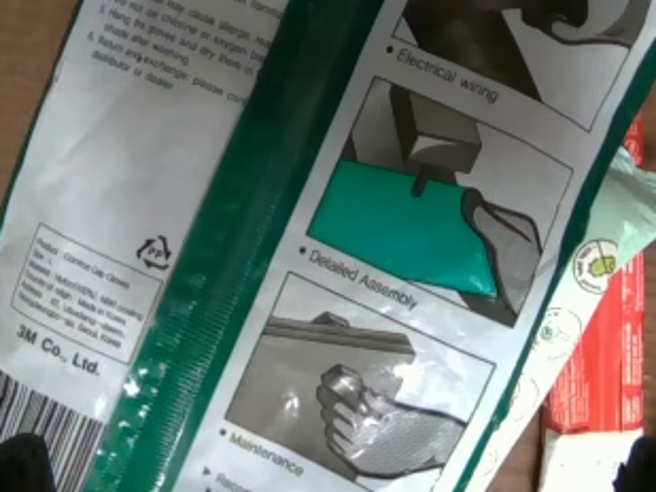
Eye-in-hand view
1. Which is the closer of the two, the point at <580, 403> or the point at <170, 151>? Use a full sentence.
When the point at <580, 403> and the point at <170, 151> are compared by distance to the camera, the closer is the point at <170, 151>.
2. Need depth of the point at <26, 81> from the camera. Use a full sentence.
The distance from the camera to the point at <26, 81> is 17.6 centimeters.
3. Taking depth into account, what's the distance between the point at <474, 414> and the point at <26, 81>? Use a full sentence.
The distance of the point at <474, 414> from the point at <26, 81> is about 13.7 centimeters.
4. Next, the distance between the point at <206, 134> and the point at <580, 403>. Use a full sentence.
Measured in 3D, the distance from the point at <206, 134> to the point at <580, 403> is 12.1 centimeters.
5. Along the viewing direction, how far away is the point at <474, 414>? Use a full sentence.
Relative to the camera, the point at <474, 414> sits at a depth of 15.1 centimeters.
